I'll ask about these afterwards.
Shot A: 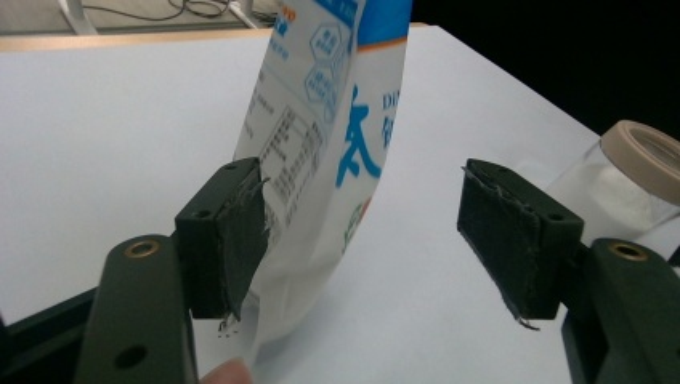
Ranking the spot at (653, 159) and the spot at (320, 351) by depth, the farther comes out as the spot at (653, 159).
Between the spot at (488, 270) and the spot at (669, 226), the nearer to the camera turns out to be the spot at (488, 270).
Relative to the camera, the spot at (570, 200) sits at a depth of 292 mm.
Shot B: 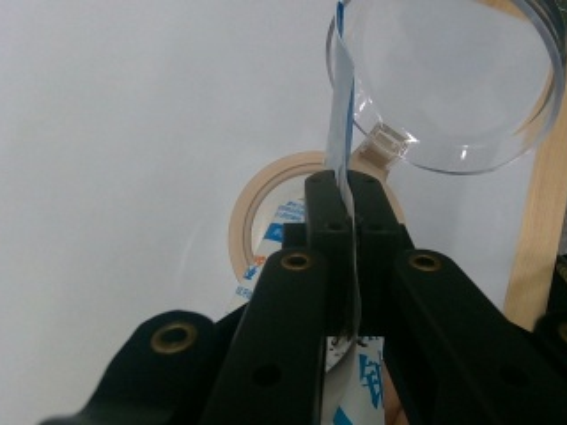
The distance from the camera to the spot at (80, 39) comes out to 285 mm.
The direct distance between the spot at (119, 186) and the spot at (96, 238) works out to 36 mm.
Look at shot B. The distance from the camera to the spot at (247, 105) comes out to 280 mm.
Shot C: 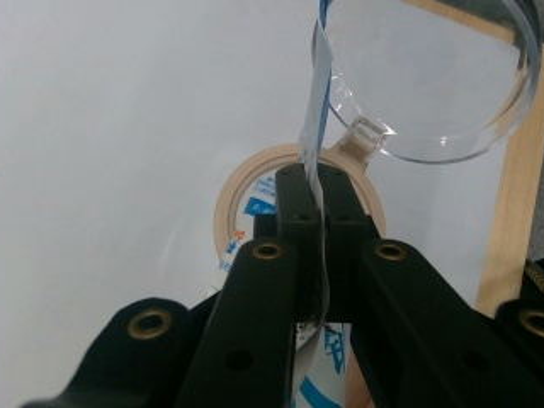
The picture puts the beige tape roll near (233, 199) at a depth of 170 mm.
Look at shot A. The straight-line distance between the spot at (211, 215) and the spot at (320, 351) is 129 mm.
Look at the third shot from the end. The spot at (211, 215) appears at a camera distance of 74 mm.
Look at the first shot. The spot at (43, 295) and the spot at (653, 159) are 368 mm apart.
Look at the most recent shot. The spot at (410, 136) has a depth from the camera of 157 mm.
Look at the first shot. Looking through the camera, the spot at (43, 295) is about 154 mm away.
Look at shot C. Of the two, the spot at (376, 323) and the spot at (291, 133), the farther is the spot at (291, 133).
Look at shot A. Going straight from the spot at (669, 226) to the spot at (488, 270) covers 443 mm.
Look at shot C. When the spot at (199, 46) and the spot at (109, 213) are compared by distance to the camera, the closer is the spot at (109, 213).
